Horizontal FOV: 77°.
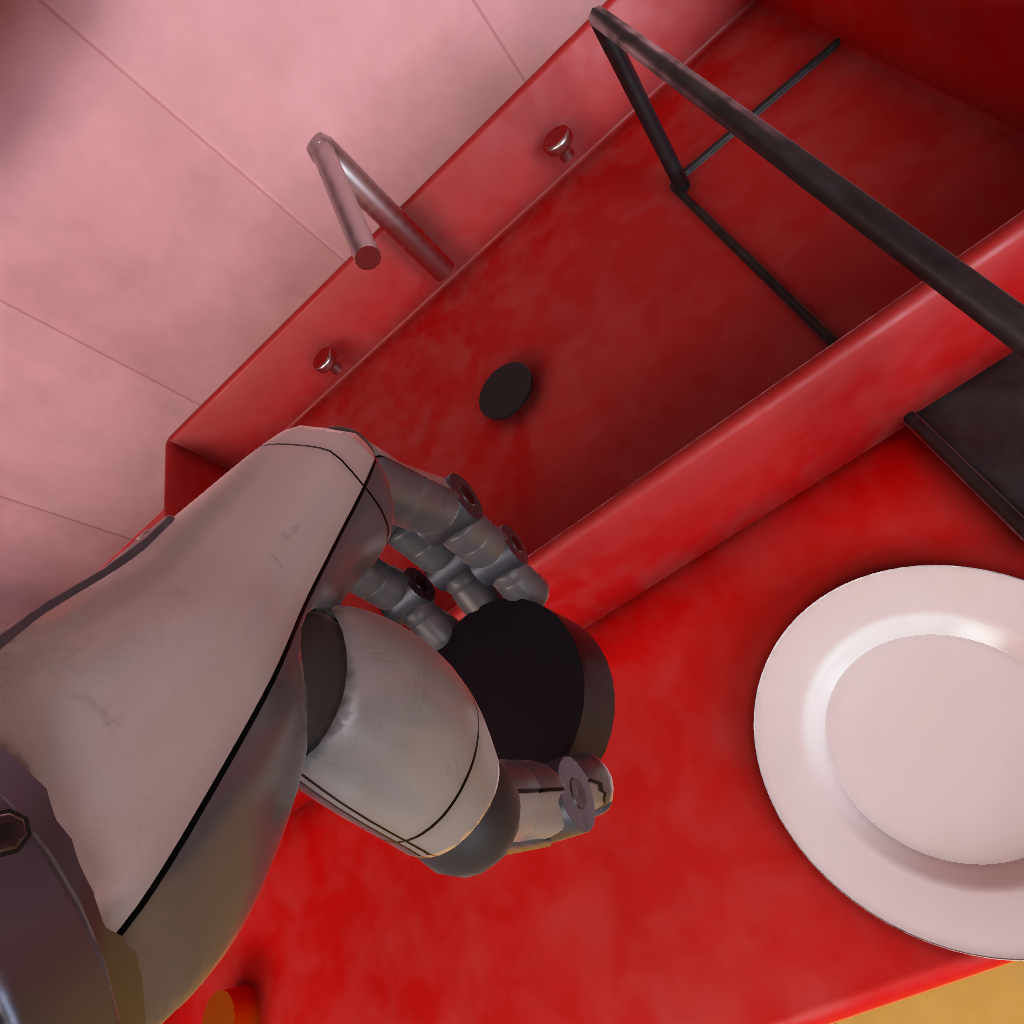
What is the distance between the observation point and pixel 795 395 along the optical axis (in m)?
0.404

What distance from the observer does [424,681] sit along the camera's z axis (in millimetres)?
102

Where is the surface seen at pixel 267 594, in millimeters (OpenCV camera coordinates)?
(-34, 12, 90)

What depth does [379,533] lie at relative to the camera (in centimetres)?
12.5

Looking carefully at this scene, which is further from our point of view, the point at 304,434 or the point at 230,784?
the point at 304,434

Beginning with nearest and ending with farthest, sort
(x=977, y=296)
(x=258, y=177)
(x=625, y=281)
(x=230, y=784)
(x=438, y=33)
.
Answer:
(x=230, y=784) < (x=977, y=296) < (x=625, y=281) < (x=438, y=33) < (x=258, y=177)

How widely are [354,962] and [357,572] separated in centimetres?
62.0

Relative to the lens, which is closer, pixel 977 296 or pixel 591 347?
pixel 977 296

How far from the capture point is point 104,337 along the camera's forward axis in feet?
4.354

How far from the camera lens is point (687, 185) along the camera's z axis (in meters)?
0.672

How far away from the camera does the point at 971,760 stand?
0.382m

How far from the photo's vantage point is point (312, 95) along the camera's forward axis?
1120 mm

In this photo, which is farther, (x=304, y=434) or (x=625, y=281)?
(x=625, y=281)

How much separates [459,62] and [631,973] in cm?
134.5

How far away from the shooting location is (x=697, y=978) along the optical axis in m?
0.426

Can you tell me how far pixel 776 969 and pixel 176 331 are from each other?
146.9cm

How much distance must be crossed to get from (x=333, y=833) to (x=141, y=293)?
44.93 inches

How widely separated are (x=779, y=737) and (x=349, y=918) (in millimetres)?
438

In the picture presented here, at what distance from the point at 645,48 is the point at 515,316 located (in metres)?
0.323

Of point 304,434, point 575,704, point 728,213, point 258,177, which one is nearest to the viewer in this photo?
point 304,434

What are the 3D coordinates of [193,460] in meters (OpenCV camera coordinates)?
(-0.468, -0.076, 0.939)

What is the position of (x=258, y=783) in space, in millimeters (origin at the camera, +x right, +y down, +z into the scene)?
(-30, 32, 75)

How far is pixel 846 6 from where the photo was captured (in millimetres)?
584
